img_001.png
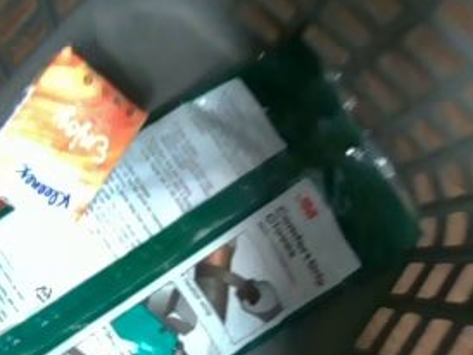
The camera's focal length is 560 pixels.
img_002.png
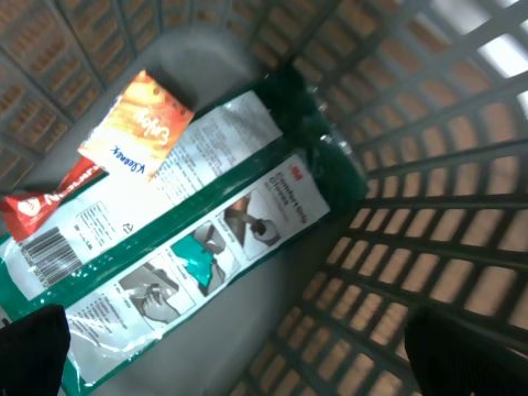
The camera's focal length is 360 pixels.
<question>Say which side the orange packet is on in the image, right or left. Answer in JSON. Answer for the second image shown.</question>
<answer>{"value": "left"}</answer>
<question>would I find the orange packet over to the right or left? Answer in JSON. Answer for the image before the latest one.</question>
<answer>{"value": "left"}</answer>
